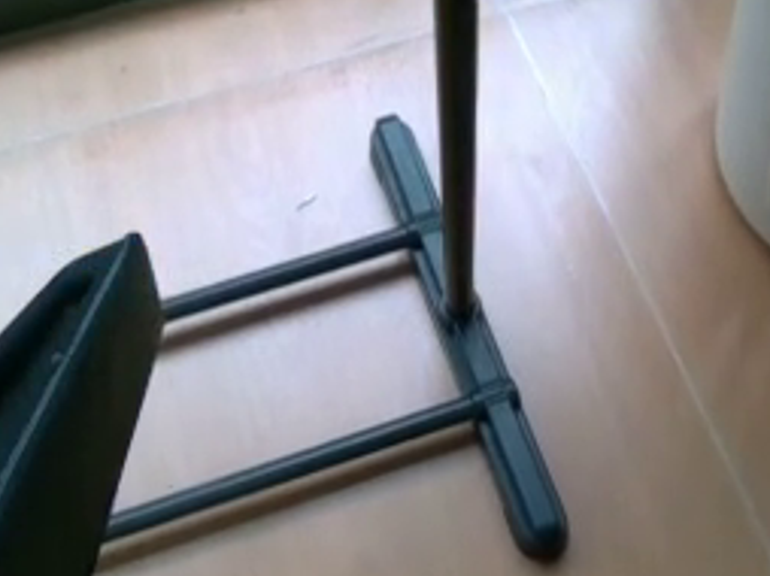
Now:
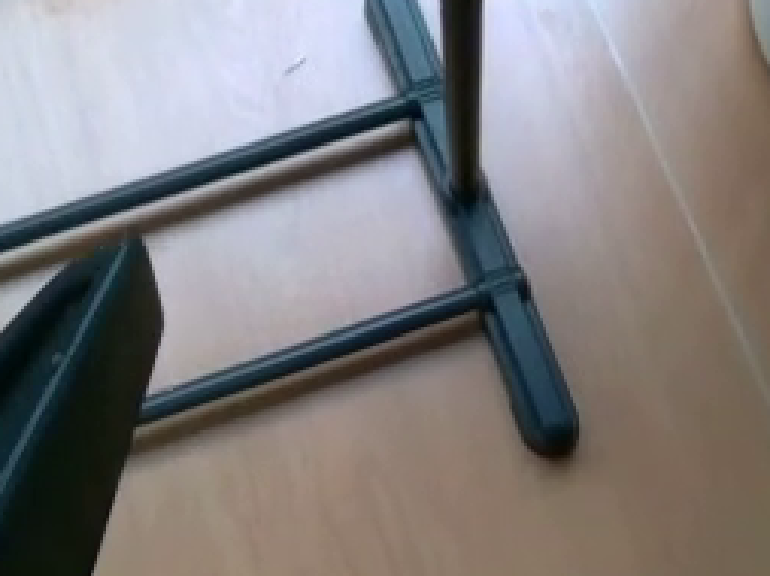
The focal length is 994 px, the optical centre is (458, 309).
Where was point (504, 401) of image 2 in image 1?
[497, 507]
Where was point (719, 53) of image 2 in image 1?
[692, 194]
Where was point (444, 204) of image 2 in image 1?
[441, 325]
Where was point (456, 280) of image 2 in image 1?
[451, 393]
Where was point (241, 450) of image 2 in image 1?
[245, 552]
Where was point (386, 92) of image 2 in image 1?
[388, 224]
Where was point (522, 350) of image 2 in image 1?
[515, 457]
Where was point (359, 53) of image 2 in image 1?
[364, 192]
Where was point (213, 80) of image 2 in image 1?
[231, 215]
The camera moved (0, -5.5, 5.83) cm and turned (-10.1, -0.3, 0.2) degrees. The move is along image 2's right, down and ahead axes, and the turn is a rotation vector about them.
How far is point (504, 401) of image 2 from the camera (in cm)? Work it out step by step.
Match in image 1: (497, 507)
Lens distortion: small
Without the rotation = (497, 507) rotated by (10.1, 0.3, -0.2) degrees = (502, 329)
Shift in y = 329 - 401 = -72 px
Pixels from centre = 329 - 309 = 20 px
Depth = (focal length · move down - pixels from centre · move ahead) / shift = (994 · (-5.5) - 20 · 5.83) / (-72) = (-5467 - 116.6) / (-72) = -5583.6 / (-72) = 77.6 cm
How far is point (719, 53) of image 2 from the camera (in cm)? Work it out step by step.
Match in image 1: (692, 194)
Lens distortion: small
Without the rotation = (692, 194) rotated by (10.1, 0.3, -0.2) degrees = (706, 10)
Shift in y = 10 - 53 = -43 px
Pixels from centre = 10 - 309 = -299 px
Depth = (focal length · move down - pixels from centre · move ahead) / shift = (994 · (-5.5) - (-299) · 5.83) / (-43) = (-5467 - (-1743.17)) / (-43) = -3723.83 / (-43) = 86.6 cm
